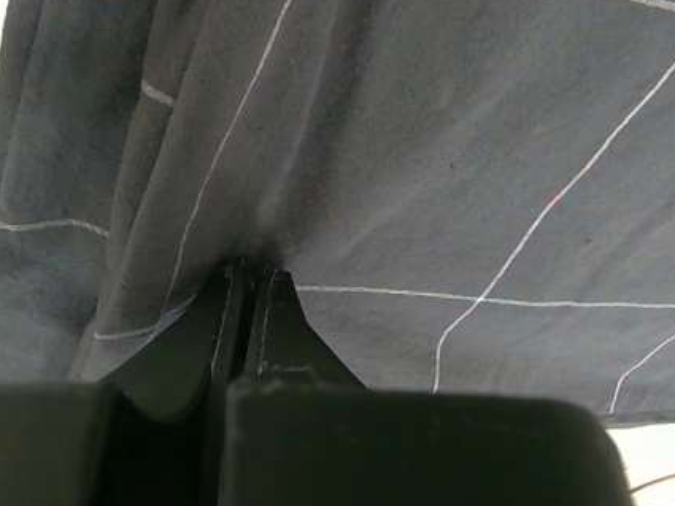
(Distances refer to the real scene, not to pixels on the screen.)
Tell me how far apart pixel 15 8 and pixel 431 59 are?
0.244 feet

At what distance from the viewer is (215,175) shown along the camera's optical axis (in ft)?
0.377

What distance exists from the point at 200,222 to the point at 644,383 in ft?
0.704

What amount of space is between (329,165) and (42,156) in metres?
0.057

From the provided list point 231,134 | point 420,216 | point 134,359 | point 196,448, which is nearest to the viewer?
point 196,448

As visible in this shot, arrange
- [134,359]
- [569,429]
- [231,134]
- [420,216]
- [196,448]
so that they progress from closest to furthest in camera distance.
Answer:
[569,429]
[196,448]
[134,359]
[231,134]
[420,216]

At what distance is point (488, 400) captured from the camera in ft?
0.118

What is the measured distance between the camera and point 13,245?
0.393ft

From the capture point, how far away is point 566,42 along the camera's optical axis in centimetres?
12.8

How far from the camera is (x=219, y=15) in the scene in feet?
0.310

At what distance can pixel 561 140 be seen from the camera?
0.149m

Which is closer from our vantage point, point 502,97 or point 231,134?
point 231,134

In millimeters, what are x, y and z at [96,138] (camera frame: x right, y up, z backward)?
(-44, 21, -108)

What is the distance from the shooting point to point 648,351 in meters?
0.241

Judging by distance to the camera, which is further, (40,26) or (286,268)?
(286,268)

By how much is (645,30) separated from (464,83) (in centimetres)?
4.1

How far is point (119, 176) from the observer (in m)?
0.114

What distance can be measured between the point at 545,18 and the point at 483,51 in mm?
13

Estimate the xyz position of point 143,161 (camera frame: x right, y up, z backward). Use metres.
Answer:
(-0.035, 0.017, -0.110)

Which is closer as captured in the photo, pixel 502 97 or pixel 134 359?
pixel 134 359

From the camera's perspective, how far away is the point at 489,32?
0.394 ft

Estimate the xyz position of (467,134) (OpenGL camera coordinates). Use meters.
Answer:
(0.028, 0.026, -0.137)

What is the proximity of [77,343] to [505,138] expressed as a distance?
11.0 cm
